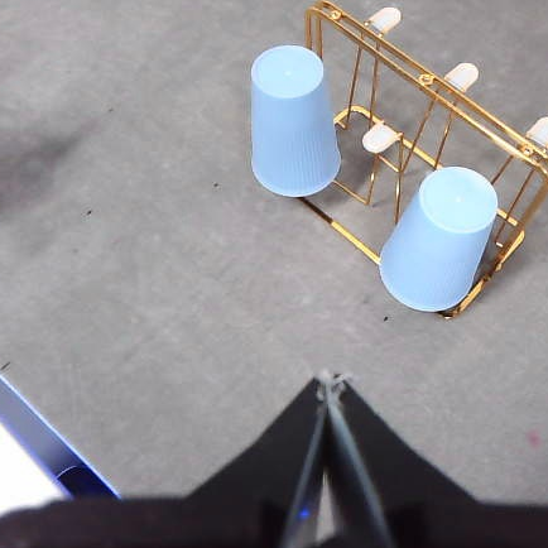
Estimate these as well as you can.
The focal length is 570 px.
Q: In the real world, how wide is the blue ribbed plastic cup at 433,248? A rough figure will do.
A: 7 cm
